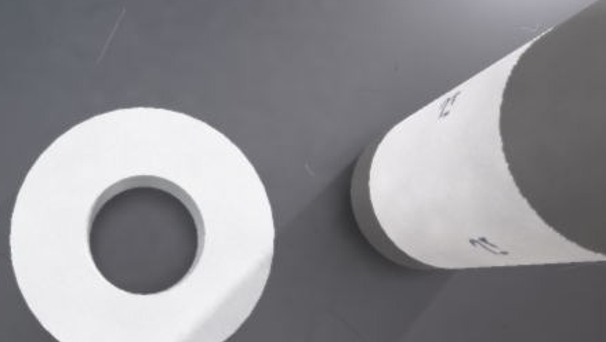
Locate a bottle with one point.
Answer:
[595,138]

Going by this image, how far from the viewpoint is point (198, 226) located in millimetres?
166

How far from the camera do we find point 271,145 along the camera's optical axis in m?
0.18

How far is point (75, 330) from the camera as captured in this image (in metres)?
0.14

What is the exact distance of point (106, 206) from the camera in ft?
0.54

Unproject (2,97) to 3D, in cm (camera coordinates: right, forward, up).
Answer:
(-8.9, 16.0, 2.2)

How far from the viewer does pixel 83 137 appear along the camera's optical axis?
0.15 m

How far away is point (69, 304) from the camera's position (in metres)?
0.14

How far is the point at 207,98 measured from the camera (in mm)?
178

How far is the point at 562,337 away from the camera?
19.4cm

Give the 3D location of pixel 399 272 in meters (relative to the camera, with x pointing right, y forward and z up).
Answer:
(0.028, 0.184, -0.031)
